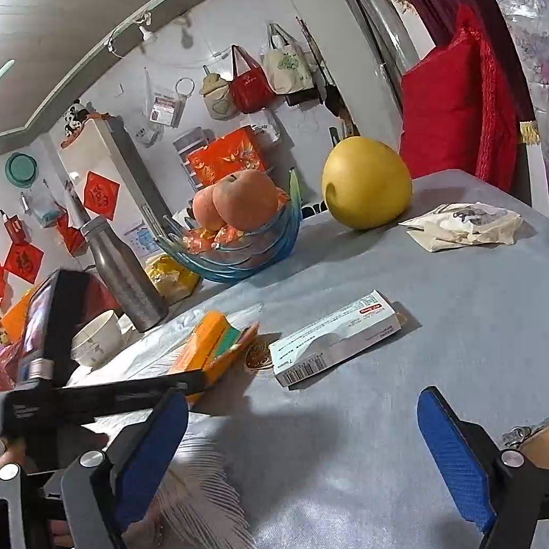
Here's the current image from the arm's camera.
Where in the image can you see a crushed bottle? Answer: I can't tell, because I don't see any crushed bottle.
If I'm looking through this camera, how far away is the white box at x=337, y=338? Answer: Its depth is about 9.3 inches.
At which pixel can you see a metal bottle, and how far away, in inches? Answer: x=124, y=275, 18.6 inches
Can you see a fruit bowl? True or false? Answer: true
